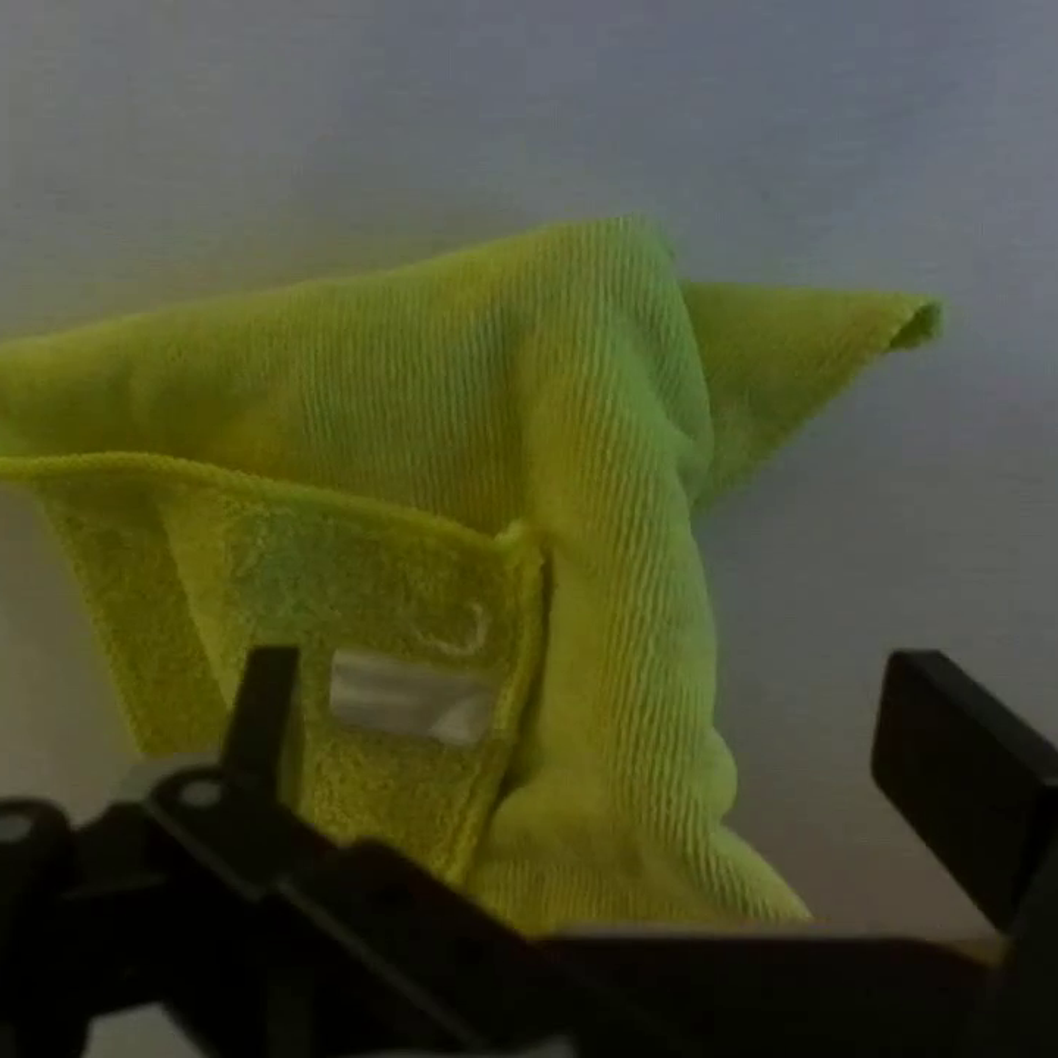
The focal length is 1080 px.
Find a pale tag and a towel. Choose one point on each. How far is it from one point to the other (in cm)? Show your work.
Pale tag: pixel (398, 700), depth ≈ 26.7 cm
Towel: pixel (357, 375), depth ≈ 24.7 cm
Gap in the image plane ≈ 7.8 cm
Depth gap = 26.7 - 24.7 = 2.0 cm
Total distance = sqrt(gap in the image plane^2 + depth gap^2) = sqrt(7.8^2 + 2.0^2) = 8.1 cm
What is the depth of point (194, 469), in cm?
26.2
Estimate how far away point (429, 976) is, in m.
0.082
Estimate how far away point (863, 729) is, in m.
0.282
